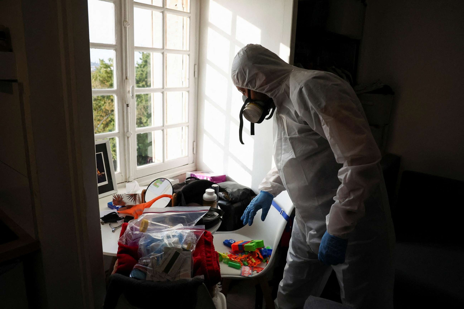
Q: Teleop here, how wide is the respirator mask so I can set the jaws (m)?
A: 0.13
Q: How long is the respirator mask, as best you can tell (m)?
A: 0.20
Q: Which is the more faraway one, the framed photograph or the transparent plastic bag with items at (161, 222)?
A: framed photograph
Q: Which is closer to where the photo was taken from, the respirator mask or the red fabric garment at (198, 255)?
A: red fabric garment
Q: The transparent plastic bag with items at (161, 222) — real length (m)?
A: 0.34
